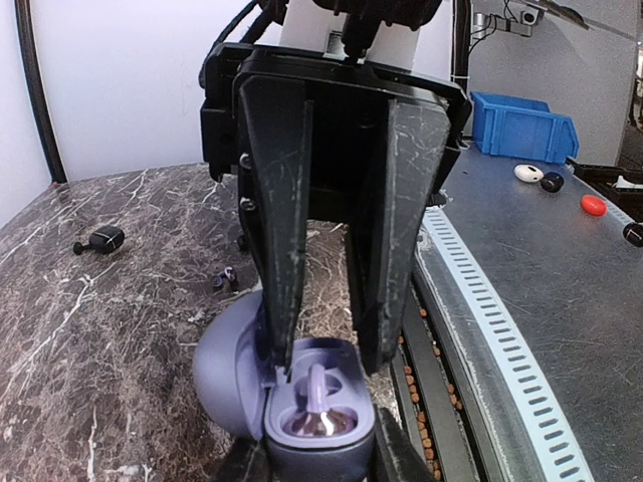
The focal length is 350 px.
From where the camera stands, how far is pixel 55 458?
6.97 inches

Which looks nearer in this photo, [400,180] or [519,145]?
[400,180]

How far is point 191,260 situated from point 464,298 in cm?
30.6

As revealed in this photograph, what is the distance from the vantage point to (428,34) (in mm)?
623

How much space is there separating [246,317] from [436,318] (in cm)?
25.0

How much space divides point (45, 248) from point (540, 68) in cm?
128.2

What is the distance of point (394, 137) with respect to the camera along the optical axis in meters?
0.09

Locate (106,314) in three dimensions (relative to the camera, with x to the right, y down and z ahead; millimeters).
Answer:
(-219, 77, 316)

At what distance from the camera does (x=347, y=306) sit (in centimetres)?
31.9

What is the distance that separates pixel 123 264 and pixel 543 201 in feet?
2.06

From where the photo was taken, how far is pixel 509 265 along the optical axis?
13.70 inches

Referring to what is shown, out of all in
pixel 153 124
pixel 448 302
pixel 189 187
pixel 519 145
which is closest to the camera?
pixel 448 302

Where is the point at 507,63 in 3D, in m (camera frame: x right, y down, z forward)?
(0.559, -0.513, 0.790)

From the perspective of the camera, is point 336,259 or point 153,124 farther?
point 153,124

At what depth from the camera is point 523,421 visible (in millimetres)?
196

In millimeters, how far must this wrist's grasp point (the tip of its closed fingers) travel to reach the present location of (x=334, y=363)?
20

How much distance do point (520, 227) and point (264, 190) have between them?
440 millimetres

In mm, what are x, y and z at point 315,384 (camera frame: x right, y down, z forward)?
(1, 35, 80)

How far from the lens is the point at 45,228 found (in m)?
0.49

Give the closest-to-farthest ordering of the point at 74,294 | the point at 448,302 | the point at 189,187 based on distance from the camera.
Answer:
the point at 448,302, the point at 74,294, the point at 189,187

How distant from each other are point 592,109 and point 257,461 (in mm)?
1355

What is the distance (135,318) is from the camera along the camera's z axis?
0.31 metres

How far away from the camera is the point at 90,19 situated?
1.825 feet

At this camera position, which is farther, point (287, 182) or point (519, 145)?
point (519, 145)

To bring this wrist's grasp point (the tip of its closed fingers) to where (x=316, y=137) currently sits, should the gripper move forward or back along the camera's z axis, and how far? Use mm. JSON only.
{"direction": "forward", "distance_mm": 26}

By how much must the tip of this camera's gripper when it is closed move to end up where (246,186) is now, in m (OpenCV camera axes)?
(-0.027, -0.075, 0.032)

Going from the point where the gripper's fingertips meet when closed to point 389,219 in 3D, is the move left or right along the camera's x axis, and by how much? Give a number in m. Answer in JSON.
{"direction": "right", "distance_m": 0.017}
